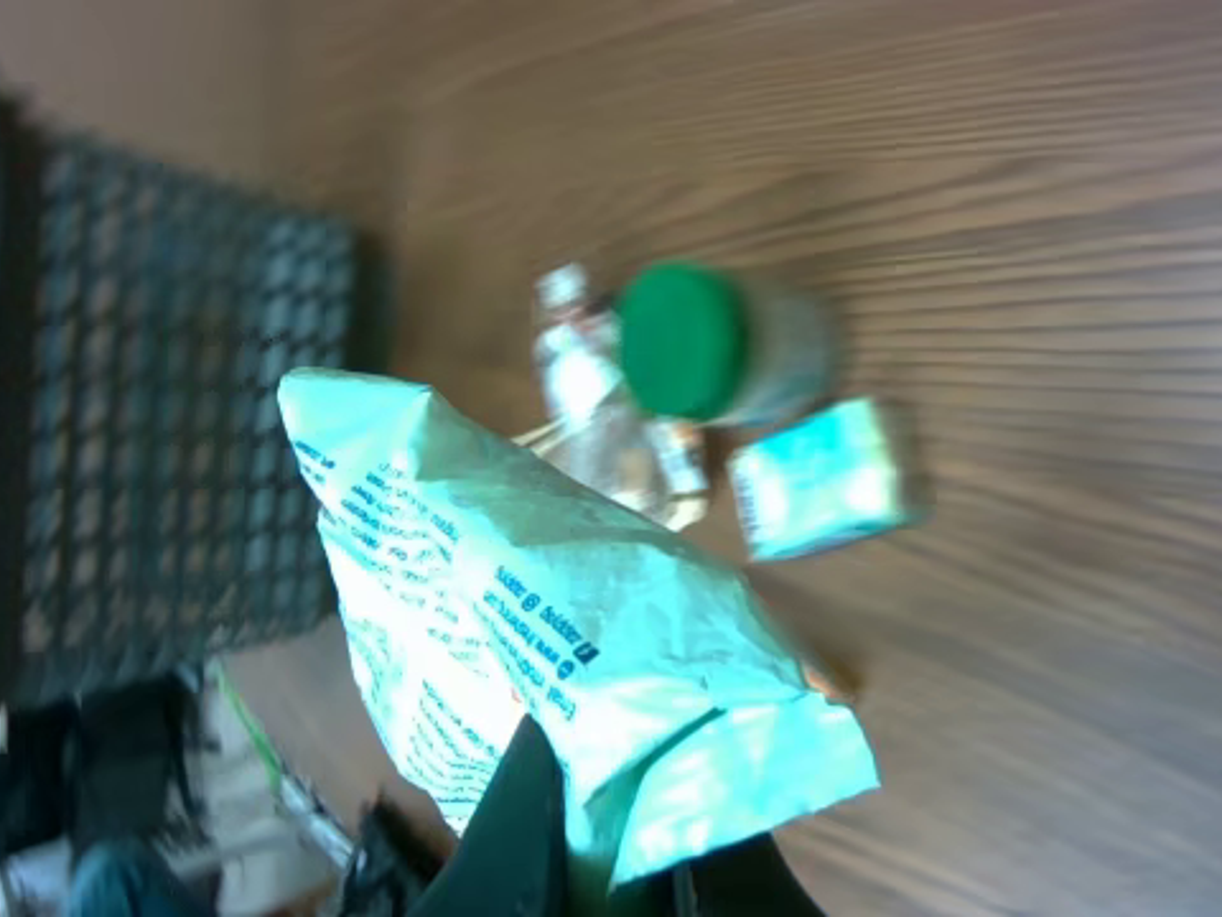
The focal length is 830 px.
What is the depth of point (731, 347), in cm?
31.9
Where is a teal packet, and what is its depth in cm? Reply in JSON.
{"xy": [818, 480], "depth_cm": 34.7}
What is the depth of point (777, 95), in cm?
40.4
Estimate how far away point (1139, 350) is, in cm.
28.7
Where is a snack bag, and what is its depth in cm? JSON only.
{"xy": [535, 607], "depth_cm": 8.6}
